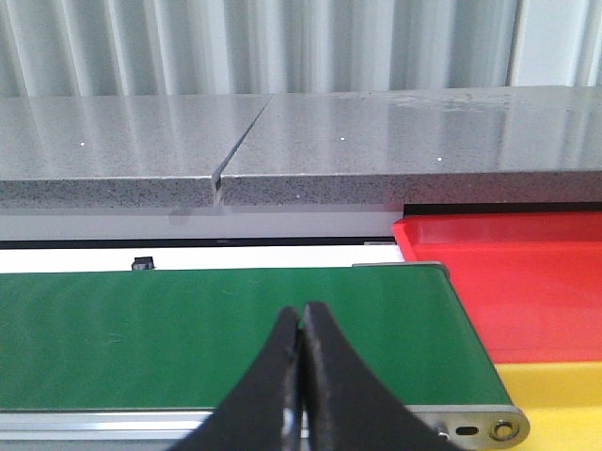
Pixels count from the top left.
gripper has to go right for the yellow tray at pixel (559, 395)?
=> Yes.
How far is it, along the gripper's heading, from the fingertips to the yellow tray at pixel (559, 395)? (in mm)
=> 151
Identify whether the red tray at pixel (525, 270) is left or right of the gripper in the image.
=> right
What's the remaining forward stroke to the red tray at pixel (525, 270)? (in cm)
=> 33
